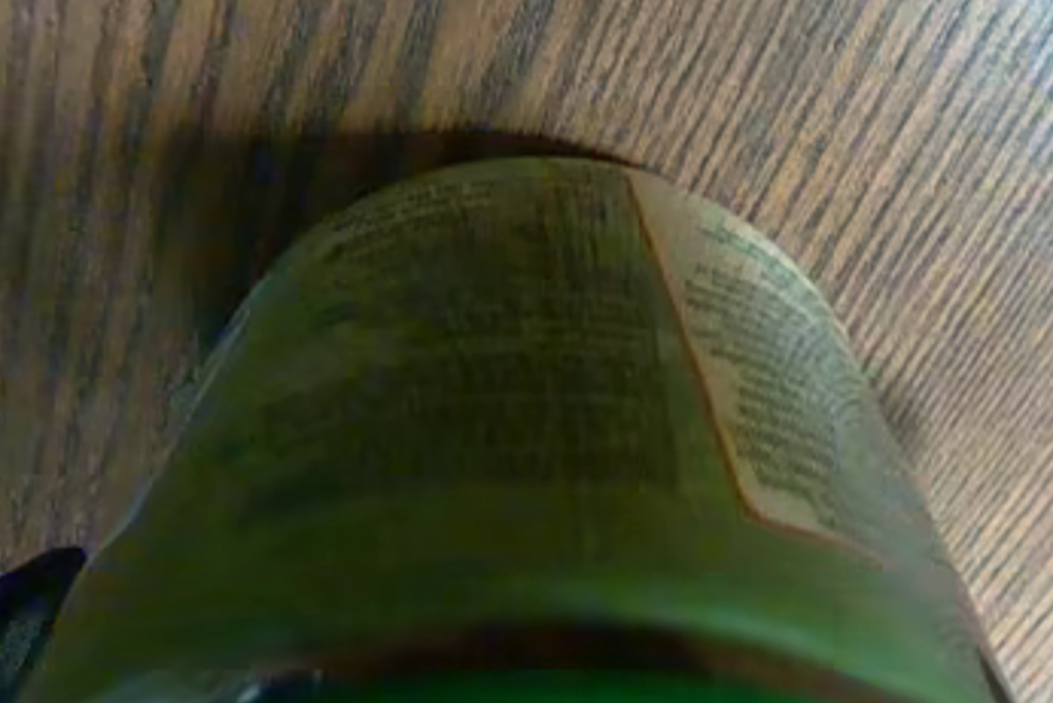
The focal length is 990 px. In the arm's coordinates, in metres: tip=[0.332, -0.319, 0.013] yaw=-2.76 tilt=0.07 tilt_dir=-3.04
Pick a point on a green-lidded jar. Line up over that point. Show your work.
Green-lidded jar: at (528, 549)
Spot straight below the gripper: (618, 465)
Offset right in the picture ~ -0.007 m
Offset up in the picture ~ 0.036 m, ignoring height (the point only appears below the landing spot because of the viewpoint)
Picture right, in the arm's axes = (cos(yaw), sin(yaw)) = (cos(-2.76), sin(-2.76)) = (-0.928, -0.372)
Picture up, in the arm's axes = (-sin(yaw), cos(yaw)) = (0.372, -0.928)
Move = offset right * picture right + offset up * picture up = -0.007 * (-0.928, -0.372) + 0.036 * (0.372, -0.928) = (0.020, -0.031) m
Target = tip + move = (0.332, -0.319) + (0.020, -0.031) = (0.352, -0.350) m
Length of the move = sqrt(0.020**2 + (-0.031)**2) = 0.037 m
Lined up already (within 0.02 m)? 0.037 >= 0.02, so no
